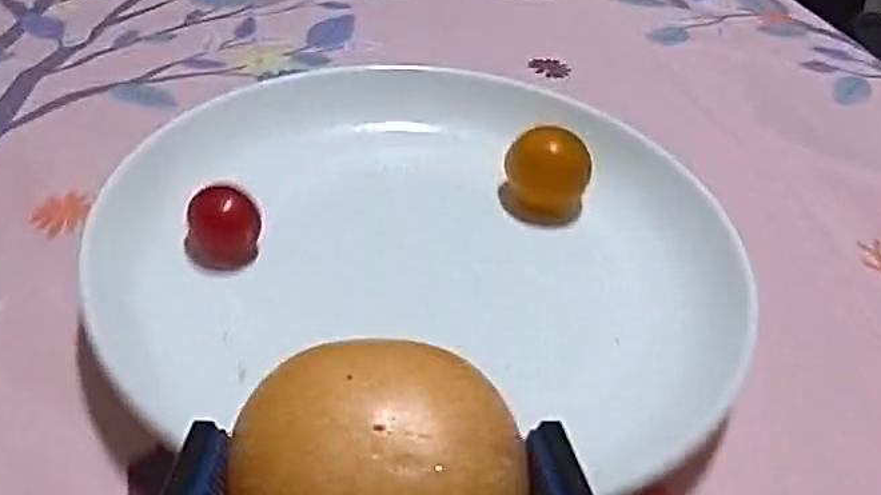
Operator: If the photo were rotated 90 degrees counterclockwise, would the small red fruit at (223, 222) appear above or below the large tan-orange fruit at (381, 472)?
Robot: Below.
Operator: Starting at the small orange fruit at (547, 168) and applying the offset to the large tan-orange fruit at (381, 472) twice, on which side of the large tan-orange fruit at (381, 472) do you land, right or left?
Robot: Left.
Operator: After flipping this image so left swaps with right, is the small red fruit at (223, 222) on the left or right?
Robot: Right.
